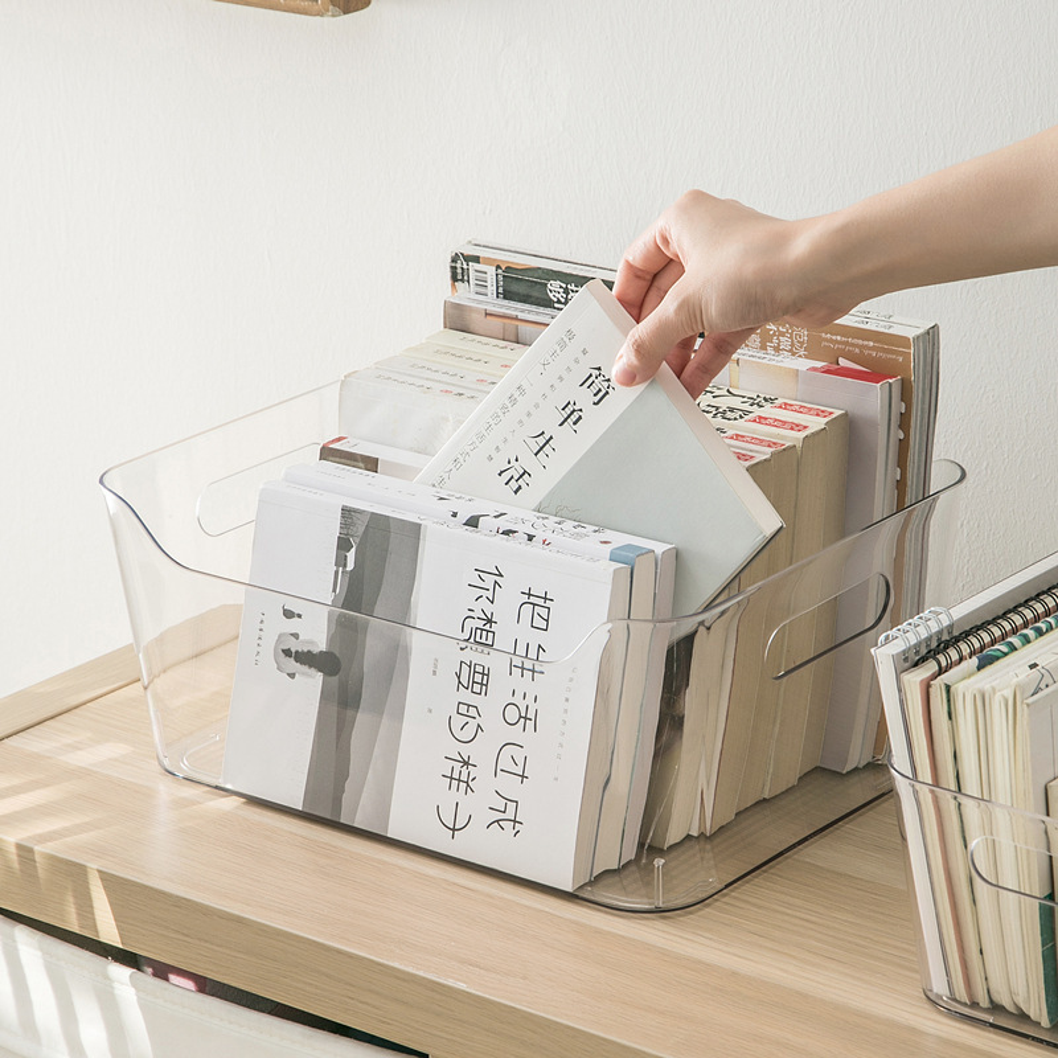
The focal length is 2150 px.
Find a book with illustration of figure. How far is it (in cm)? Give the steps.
Location: (429, 681)
Opposite edges: (254, 574), (619, 836)
Apparent span = sqrt((619 - 254)**2 + (836 - 574)**2) = 449 px
Real span ~ 21.0 cm
Distance = focal length * real span / apparent span = 2150 * 21.0 / 449 = 100.6 cm
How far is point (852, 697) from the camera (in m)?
1.103
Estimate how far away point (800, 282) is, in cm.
96.0
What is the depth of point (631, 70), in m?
1.249
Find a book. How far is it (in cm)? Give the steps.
Location: (796, 639)
Opposite edges: (780, 790), (800, 401)
Apparent span = sqrt((800 - 780)**2 + (790 - 401)**2) = 390 px
Real span ~ 19.2 cm
Distance = focal length * real span / apparent span = 2150 * 19.2 / 390 = 105.8 cm
